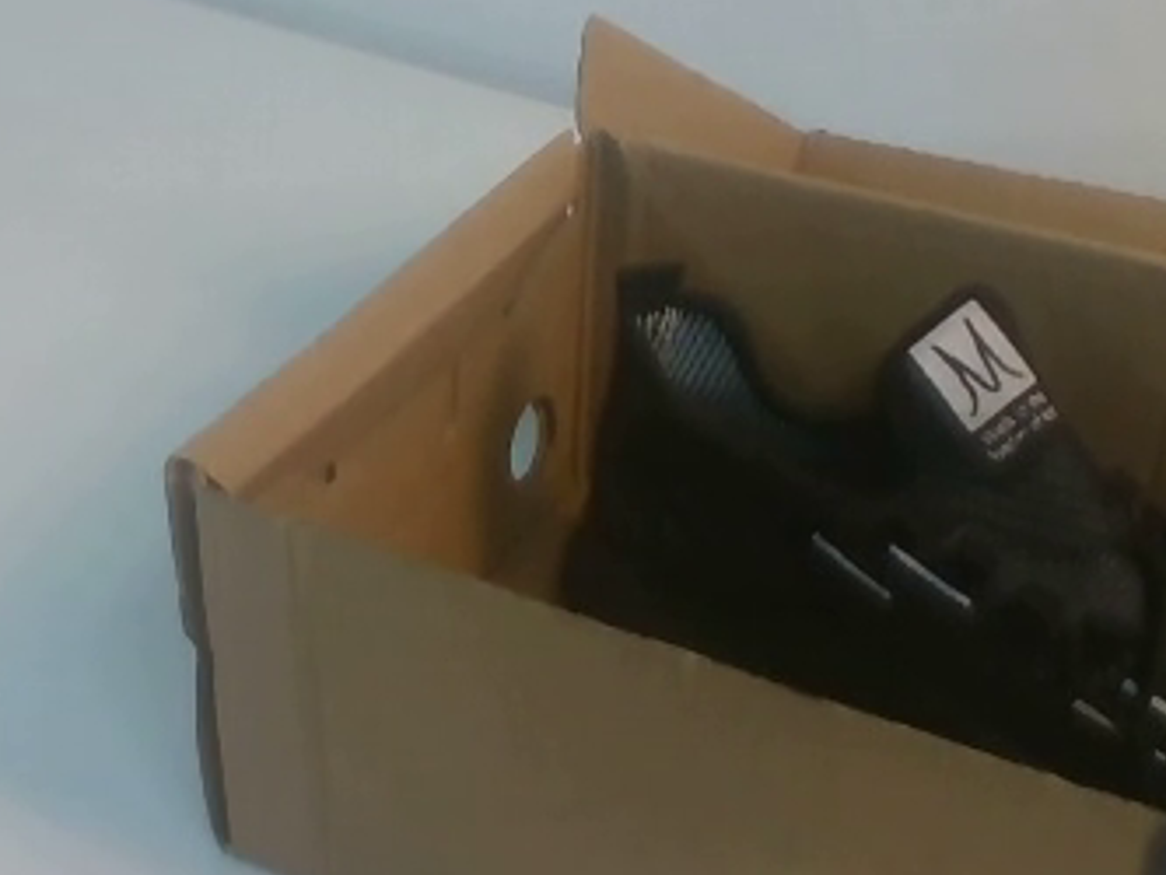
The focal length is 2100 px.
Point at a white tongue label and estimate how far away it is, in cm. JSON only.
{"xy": [968, 355], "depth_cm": 55.4}
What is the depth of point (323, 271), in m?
0.819
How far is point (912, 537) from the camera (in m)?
0.554
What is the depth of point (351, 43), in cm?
100.6
